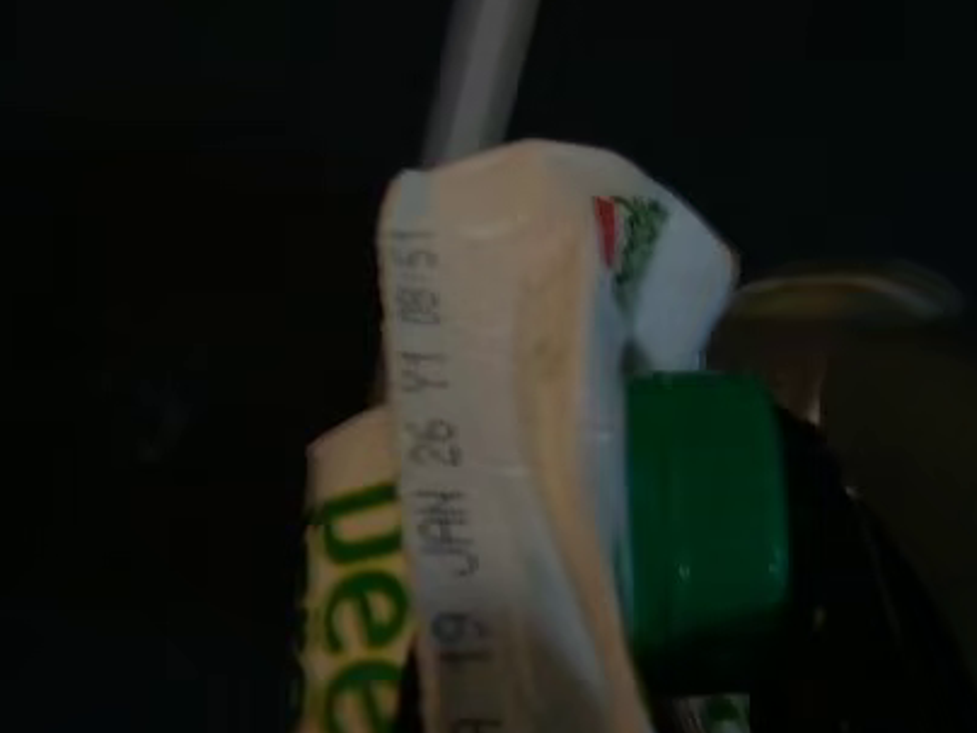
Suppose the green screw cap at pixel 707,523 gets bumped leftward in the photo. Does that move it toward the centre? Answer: Yes
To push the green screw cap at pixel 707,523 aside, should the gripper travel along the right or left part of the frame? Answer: Right
